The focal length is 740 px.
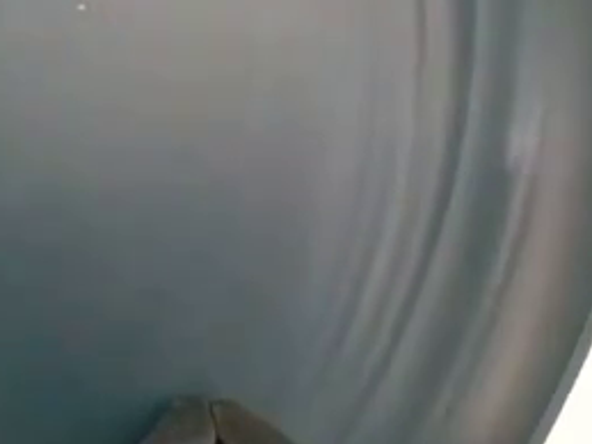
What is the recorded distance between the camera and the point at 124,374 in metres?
0.104

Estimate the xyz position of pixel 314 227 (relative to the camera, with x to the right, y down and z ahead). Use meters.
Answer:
(0.002, 0.001, 0.118)

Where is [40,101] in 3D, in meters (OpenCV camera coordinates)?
(-0.033, -0.016, 0.093)

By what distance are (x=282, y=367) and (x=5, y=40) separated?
0.211 ft

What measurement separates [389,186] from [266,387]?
0.123 feet

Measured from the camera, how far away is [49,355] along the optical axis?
98mm

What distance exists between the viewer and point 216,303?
0.111 metres

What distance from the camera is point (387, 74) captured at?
121 millimetres

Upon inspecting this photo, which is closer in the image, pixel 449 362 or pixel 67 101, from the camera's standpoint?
pixel 67 101

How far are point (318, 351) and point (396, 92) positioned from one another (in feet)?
0.138

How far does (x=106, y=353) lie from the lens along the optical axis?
0.102 metres

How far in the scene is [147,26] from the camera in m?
0.099

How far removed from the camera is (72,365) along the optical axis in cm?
10.0

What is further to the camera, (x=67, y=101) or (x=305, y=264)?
(x=305, y=264)

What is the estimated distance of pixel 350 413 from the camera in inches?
4.99

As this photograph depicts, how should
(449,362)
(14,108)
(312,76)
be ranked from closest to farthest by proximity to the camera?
(14,108), (312,76), (449,362)

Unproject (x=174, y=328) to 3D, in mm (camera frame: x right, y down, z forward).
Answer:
(-18, 16, 108)

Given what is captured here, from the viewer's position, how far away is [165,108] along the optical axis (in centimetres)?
10.2

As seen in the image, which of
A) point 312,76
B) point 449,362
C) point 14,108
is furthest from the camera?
point 449,362

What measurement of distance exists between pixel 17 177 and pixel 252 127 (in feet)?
0.115

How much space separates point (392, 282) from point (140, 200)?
47 millimetres
